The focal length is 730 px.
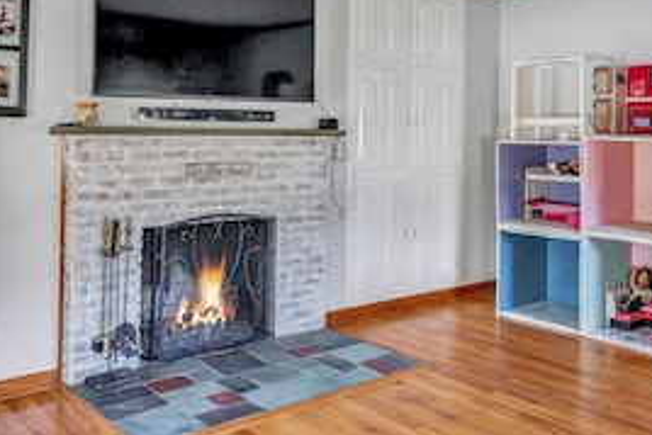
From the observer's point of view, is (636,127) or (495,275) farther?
(495,275)

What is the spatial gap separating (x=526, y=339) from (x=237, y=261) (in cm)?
188

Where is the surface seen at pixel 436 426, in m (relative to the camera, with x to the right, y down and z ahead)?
(0.48, 0.91, 3.33)

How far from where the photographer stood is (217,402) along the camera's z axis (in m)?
3.49

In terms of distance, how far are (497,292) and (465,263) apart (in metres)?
0.47

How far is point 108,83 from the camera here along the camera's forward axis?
12.3 feet

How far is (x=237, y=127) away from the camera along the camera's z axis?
4.19m

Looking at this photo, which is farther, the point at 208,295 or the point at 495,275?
the point at 495,275

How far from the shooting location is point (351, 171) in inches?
193

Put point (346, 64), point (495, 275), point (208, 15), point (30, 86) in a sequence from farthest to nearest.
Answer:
1. point (495, 275)
2. point (346, 64)
3. point (208, 15)
4. point (30, 86)

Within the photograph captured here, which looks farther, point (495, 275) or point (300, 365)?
point (495, 275)

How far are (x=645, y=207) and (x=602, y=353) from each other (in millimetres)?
1189

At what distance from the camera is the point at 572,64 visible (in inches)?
209

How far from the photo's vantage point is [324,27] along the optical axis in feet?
15.4

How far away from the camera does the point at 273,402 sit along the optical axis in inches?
138

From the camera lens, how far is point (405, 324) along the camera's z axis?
4.97 meters

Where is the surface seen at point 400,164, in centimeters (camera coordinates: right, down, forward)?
(52, -39, 523)

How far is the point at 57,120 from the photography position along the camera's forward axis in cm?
359

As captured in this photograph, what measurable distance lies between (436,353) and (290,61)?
77.4 inches

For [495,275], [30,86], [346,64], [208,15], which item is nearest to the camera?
[30,86]

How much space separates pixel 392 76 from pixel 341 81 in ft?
1.60

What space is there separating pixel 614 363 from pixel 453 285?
5.28 feet

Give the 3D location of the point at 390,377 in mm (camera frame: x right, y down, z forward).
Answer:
(327, 823, 3900)
